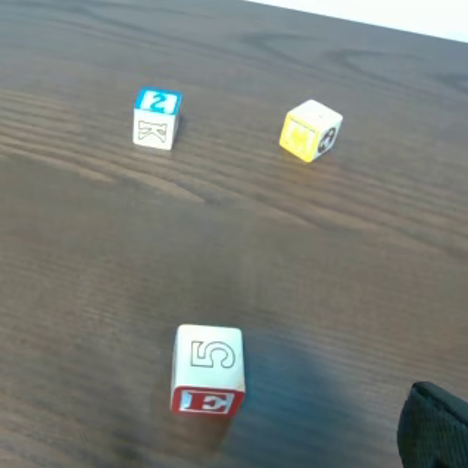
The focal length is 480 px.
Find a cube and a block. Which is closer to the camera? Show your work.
Cube: pixel (312, 121), depth ≈ 34.1 cm
Block: pixel (208, 383), depth ≈ 20.0 cm
Compare the depths: 20.0 < 34.1
Closer to the camera: block
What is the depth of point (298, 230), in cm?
30.9
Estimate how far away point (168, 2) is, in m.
0.526
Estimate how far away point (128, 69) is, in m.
0.421
